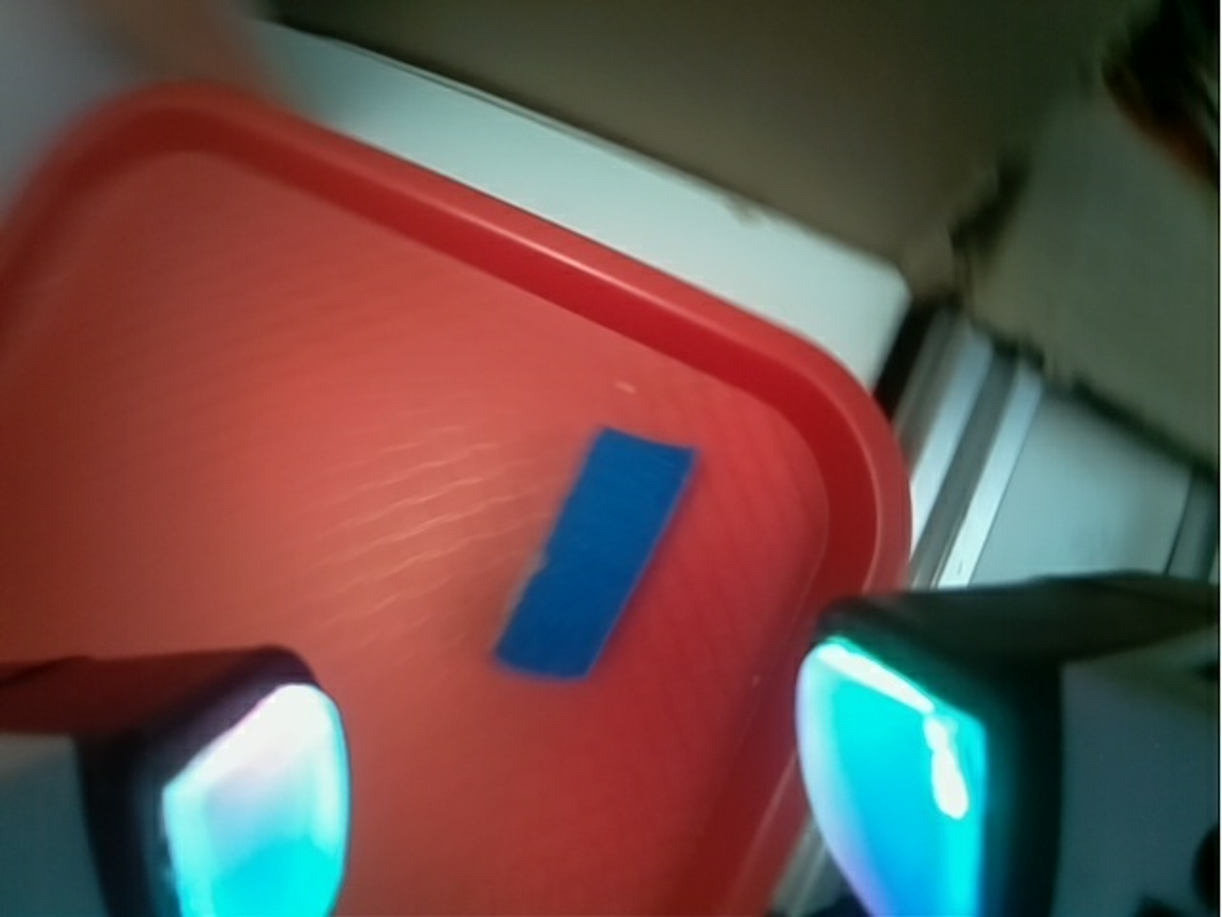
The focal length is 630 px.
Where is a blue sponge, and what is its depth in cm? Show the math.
Pixel: (594, 554)
Endpoints: (539, 675), (650, 442)
Size in pixels = √((650 - 539)² + (675 - 442)²) = 258 px
True size ≈ 7.0 cm
Depth = focal length · true size / size in pixels = 630 · 7.0 / 258 = 17.1 cm
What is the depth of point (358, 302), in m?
0.180
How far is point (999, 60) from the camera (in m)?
0.121
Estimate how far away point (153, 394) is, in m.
0.174
